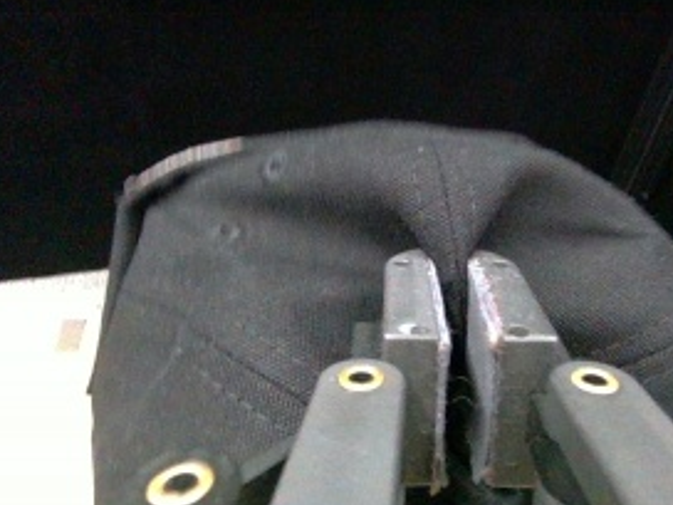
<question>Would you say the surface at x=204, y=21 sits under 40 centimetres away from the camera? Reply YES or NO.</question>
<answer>NO</answer>
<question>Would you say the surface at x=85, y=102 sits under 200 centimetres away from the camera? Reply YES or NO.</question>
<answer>YES</answer>
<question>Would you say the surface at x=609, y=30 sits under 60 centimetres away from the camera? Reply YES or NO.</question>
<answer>NO</answer>
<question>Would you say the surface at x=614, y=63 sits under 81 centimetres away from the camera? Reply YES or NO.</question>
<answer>NO</answer>
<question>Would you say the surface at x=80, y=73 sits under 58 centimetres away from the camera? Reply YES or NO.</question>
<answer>NO</answer>
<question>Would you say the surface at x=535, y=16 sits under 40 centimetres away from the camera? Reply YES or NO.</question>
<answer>NO</answer>
